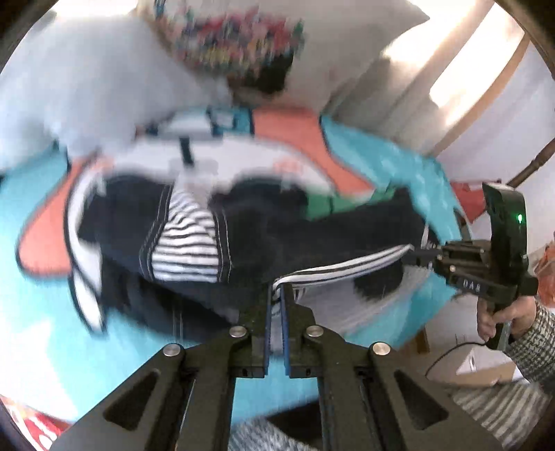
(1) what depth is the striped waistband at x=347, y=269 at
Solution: 14.2cm.
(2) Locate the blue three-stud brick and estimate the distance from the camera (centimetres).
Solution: I can't see the blue three-stud brick here.
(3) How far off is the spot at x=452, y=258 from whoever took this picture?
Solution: 16.2cm.
